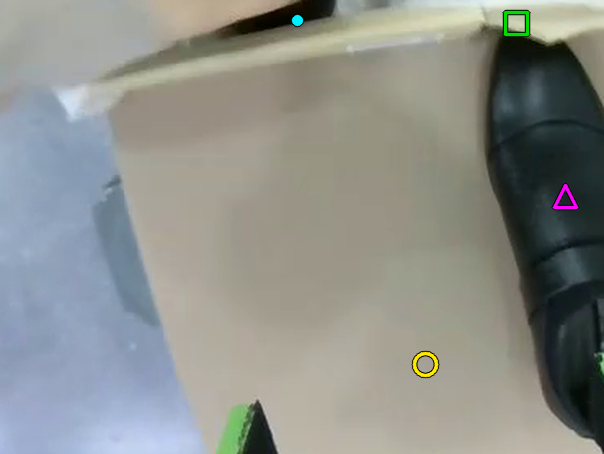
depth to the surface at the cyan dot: 0.276 metres.
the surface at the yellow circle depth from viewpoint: 0.428 metres.
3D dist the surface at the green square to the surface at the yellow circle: 0.269 metres.
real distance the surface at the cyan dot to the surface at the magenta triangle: 0.183 metres.
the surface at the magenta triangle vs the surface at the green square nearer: The surface at the green square.
